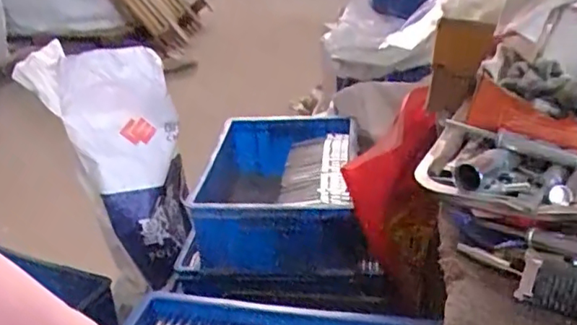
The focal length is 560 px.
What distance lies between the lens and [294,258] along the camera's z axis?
38.41 inches

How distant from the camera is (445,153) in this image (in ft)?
2.071

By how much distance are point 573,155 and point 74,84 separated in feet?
2.736

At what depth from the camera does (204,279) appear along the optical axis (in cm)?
104.7

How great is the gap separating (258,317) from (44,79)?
2.168 ft

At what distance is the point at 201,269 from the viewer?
1.044 metres

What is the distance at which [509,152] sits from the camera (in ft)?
1.842

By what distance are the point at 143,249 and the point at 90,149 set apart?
221 millimetres

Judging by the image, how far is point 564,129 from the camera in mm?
527

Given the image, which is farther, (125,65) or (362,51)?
(362,51)

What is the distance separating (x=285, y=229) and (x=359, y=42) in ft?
2.593

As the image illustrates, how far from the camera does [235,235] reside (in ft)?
3.213

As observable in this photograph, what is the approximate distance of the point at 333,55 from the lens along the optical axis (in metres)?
1.456

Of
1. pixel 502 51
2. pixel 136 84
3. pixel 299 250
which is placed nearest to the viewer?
pixel 502 51

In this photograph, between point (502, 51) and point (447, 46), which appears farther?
point (447, 46)

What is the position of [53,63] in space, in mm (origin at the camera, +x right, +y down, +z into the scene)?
(-461, -193, 1099)

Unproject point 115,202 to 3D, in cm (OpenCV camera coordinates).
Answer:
(-32.9, 7.7, 107.2)

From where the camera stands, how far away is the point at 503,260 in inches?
22.83

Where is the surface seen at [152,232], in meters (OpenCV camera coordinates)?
(-0.267, 0.138, 1.099)

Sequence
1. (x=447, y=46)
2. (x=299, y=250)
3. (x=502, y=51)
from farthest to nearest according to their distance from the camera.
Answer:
1. (x=299, y=250)
2. (x=447, y=46)
3. (x=502, y=51)

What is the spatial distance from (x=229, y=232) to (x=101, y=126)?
327 mm

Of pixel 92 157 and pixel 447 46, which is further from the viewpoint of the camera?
pixel 92 157

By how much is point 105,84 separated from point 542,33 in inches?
31.07
